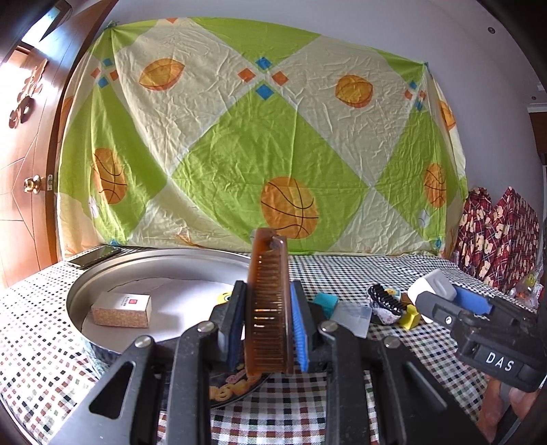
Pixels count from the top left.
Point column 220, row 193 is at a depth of 50.3 centimetres.
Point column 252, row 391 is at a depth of 14.7 centimetres.
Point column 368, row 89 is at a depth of 47.8 centimetres.
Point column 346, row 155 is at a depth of 51.2 centimetres.
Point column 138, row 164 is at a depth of 46.2 centimetres.
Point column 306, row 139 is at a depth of 49.2 centimetres.
